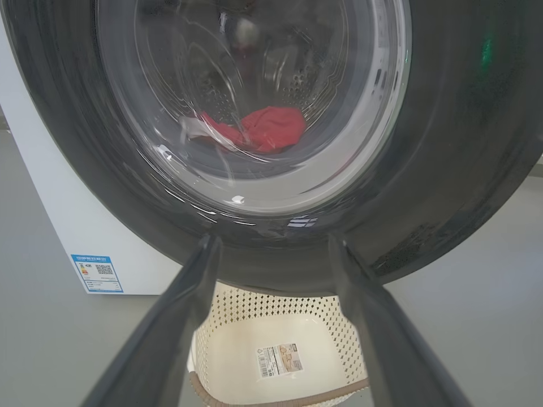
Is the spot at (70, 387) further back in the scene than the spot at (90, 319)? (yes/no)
no

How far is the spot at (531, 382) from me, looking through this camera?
0.516 meters

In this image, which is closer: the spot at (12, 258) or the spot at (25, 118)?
the spot at (25, 118)

